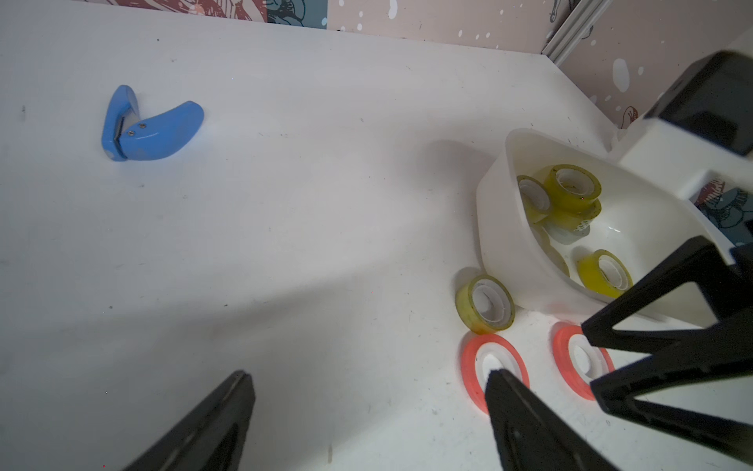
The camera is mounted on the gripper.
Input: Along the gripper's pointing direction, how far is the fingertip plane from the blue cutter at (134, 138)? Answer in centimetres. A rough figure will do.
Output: That'd be 13 cm.
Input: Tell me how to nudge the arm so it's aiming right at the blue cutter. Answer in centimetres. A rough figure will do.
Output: Correction is 16 cm left and 6 cm up.
